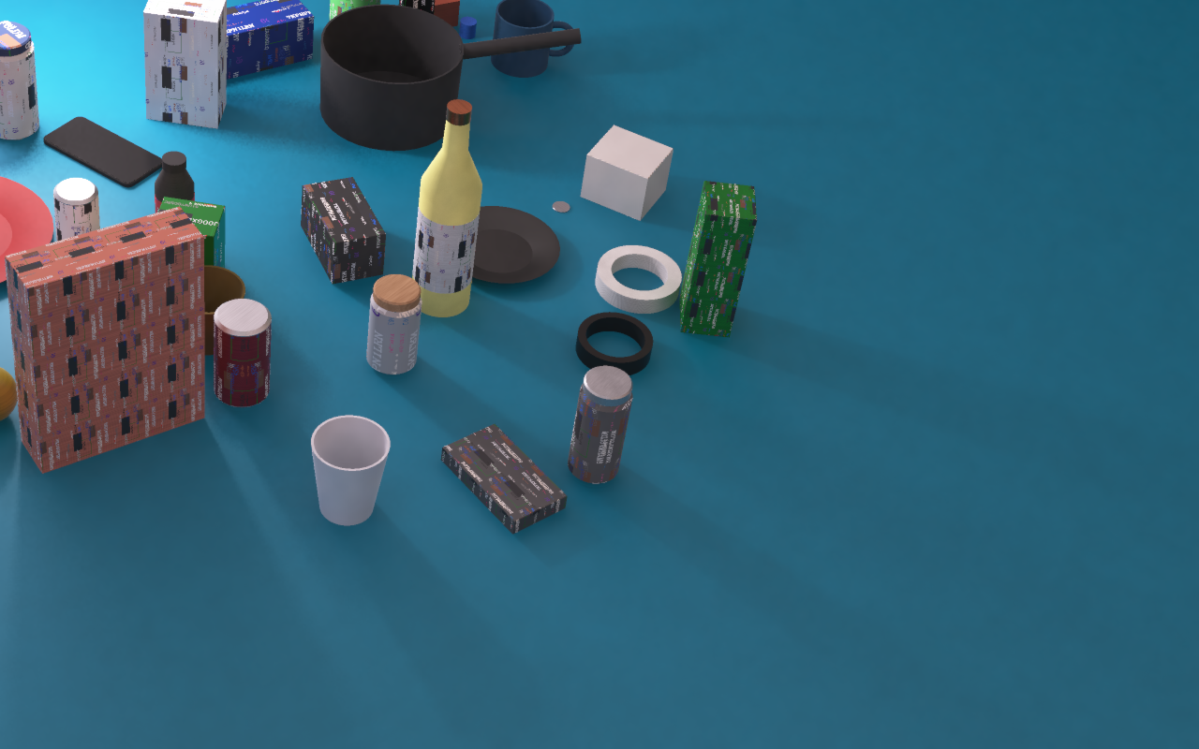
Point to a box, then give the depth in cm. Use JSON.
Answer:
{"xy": [343, 230], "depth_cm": 251.8}

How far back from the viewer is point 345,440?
224.1 cm

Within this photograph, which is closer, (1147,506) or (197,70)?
(1147,506)

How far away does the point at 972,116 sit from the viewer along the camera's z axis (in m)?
3.033

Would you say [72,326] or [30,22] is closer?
[72,326]

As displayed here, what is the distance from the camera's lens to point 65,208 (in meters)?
2.394

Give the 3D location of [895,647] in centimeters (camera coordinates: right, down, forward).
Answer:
(33.3, 30.7, 221.4)

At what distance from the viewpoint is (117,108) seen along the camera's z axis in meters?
2.761

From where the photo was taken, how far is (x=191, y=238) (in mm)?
2146

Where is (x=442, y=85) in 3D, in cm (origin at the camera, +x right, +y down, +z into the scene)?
(-21.8, -40.1, 273.4)

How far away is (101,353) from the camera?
85.49 inches

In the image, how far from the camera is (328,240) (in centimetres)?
251.9

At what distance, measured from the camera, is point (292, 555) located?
2.196 meters

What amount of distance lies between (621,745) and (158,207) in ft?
3.099

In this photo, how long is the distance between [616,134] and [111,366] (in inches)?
33.71

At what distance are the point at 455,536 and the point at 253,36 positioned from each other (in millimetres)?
940

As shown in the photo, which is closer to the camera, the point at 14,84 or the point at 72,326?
the point at 72,326

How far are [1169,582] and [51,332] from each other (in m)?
1.320
